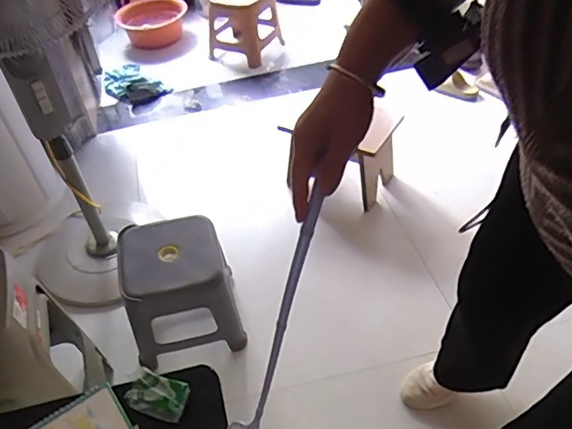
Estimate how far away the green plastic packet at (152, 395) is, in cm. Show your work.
Endpoints: (126, 391), (183, 412)
True size ≈ 8.7 cm
Apparent size = √((183 − 126)² + (412 − 391)²) = 61 px
Focal length ≈ 500 px
Depth = focal length × true size / apparent size = 500 × 8.7 / 61 = 71.3 cm
